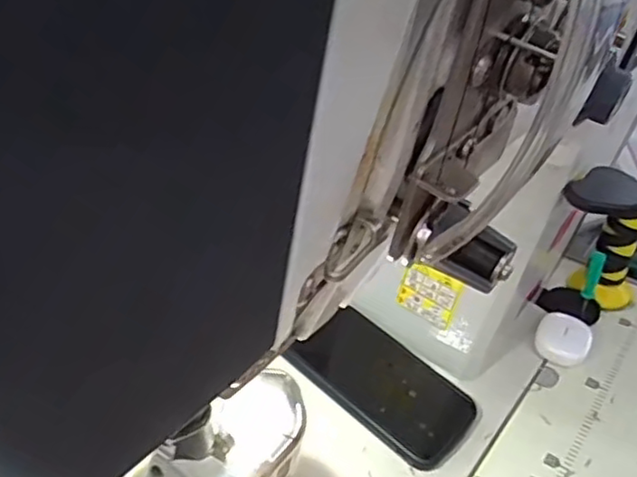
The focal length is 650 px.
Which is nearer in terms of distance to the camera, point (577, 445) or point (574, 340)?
point (577, 445)

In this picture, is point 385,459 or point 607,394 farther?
point 607,394

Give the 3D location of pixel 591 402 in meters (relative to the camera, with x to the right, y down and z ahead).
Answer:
(0.231, 0.139, 0.550)

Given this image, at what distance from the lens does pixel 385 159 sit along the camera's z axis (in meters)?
0.18

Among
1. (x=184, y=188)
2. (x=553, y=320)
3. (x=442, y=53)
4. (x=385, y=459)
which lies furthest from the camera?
(x=553, y=320)

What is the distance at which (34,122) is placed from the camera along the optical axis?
0.363 ft

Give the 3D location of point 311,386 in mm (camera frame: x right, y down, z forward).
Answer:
(-5, 118, 516)

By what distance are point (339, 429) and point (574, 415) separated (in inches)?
7.87

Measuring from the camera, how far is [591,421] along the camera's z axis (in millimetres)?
531

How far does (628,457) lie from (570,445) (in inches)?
1.70

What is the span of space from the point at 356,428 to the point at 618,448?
0.684 feet

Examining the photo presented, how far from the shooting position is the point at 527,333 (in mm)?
609

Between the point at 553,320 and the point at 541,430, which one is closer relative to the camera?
the point at 541,430

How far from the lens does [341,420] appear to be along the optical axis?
503 mm

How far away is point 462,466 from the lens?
0.49m

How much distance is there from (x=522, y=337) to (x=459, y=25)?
492mm

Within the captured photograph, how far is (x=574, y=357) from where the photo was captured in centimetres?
57.2

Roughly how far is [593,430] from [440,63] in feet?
1.48

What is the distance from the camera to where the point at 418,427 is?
502 millimetres

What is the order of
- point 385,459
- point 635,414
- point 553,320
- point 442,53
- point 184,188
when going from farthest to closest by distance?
point 553,320 > point 635,414 > point 385,459 > point 442,53 > point 184,188

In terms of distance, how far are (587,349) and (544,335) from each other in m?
0.04

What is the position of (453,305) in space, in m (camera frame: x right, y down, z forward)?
(0.108, 0.054, 0.521)

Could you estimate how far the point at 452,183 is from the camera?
7.07 inches
